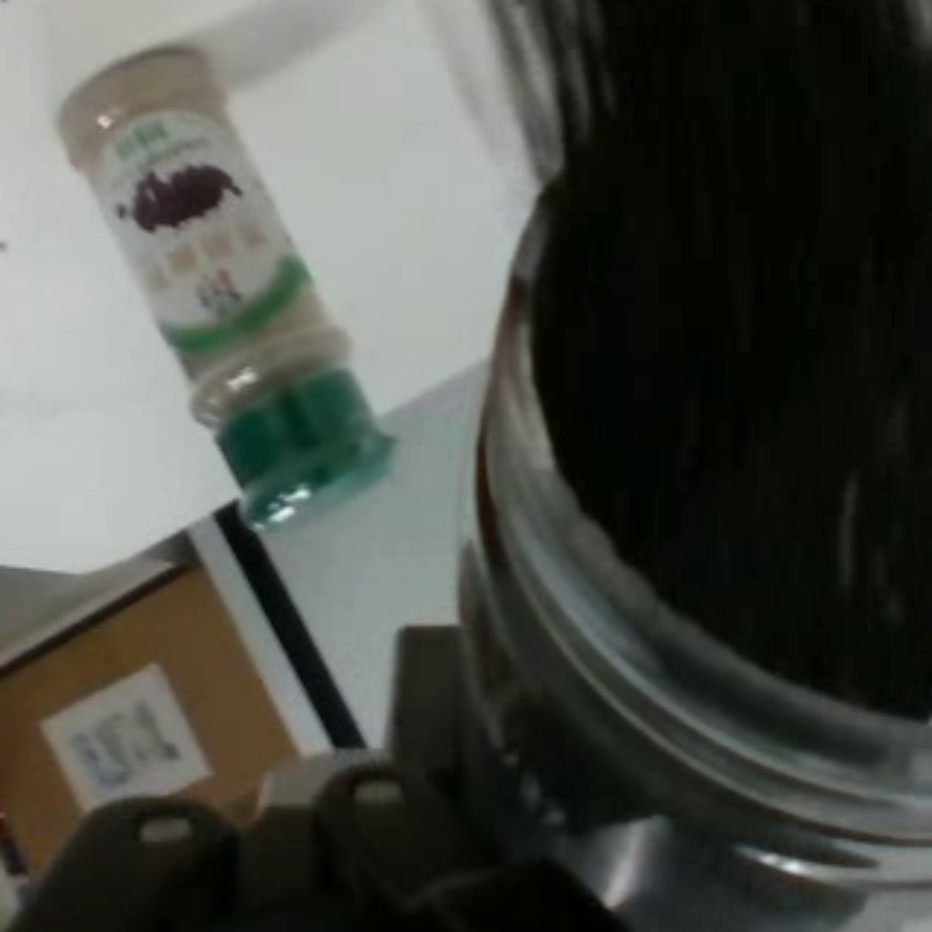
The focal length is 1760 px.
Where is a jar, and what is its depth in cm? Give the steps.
Position in the image: (263, 353)
Opposite edges: (115, 65), (333, 503)
Size in pixels = √((333 - 115)² + (503 - 65)²) = 489 px
True size ≈ 10.5 cm
Depth = focal length × true size / size in pixels = 1760 × 10.5 / 489 = 37.8 cm
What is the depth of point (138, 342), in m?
0.557
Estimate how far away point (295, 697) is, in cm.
98.9
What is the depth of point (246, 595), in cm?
100.7
